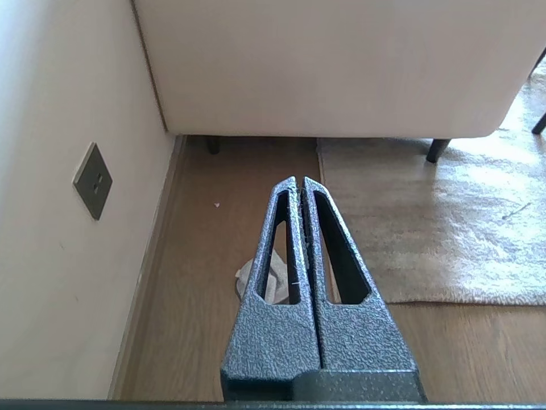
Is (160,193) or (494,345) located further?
(160,193)

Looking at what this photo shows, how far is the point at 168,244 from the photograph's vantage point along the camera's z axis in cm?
89.2

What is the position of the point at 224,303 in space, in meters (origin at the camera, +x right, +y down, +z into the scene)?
(-0.107, 0.215, 0.804)

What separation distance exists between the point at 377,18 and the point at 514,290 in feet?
2.147

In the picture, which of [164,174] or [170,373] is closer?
[170,373]

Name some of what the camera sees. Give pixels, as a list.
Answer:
- cloth [244, 279]

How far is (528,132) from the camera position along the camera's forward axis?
1.193 m

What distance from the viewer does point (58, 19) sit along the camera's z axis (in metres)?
0.444

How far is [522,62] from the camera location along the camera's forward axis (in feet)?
2.609

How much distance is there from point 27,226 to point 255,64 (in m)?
0.559

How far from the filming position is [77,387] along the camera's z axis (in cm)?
51.0

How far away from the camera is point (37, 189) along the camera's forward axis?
0.406 meters

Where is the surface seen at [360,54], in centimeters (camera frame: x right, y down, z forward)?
(18.0, -31.0, 77.7)

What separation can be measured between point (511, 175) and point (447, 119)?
12.95 inches

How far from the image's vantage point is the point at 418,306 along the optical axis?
2.666 ft

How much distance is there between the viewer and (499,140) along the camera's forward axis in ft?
3.816

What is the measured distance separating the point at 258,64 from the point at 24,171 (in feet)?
1.751

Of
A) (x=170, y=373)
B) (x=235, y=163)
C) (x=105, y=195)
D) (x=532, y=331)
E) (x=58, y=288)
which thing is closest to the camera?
(x=58, y=288)
